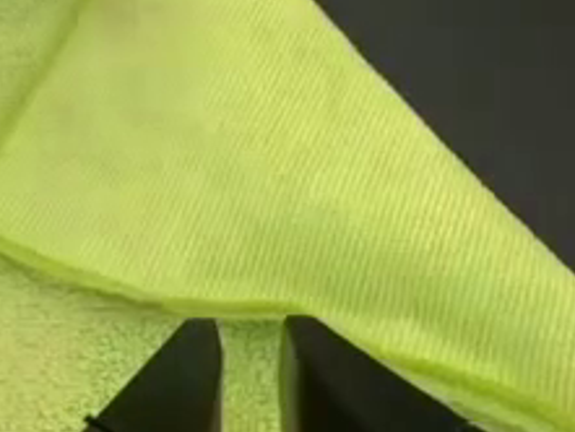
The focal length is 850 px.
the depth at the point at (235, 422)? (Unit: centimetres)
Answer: 21.9cm
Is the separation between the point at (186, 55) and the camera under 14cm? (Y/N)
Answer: N
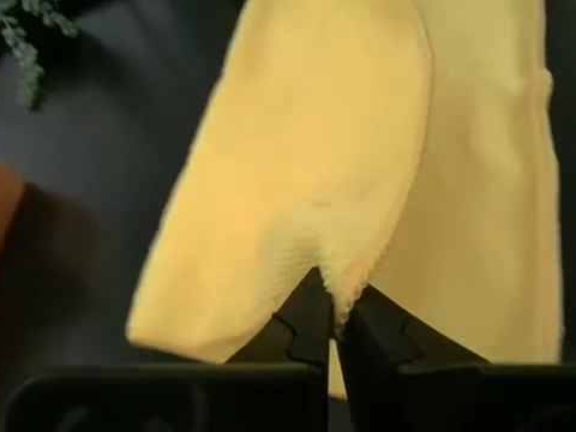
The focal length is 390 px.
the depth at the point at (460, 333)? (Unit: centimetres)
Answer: 14.3cm
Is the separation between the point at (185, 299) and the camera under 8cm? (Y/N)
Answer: N
